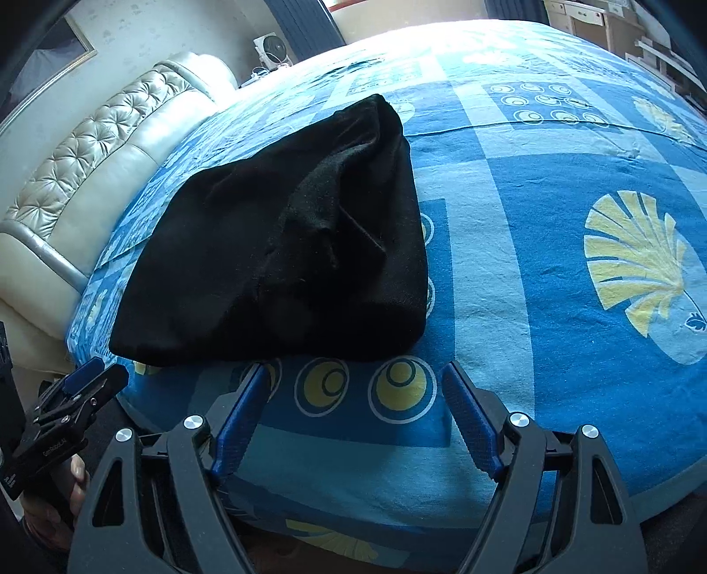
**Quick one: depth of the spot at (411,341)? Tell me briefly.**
Maybe 12.2 centimeters.

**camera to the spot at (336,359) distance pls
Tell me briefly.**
The spot at (336,359) sits about 13.9 centimeters away.

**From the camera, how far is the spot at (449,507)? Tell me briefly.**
Somewhere near 8.4 centimeters.

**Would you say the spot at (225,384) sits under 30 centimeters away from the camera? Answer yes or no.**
Yes

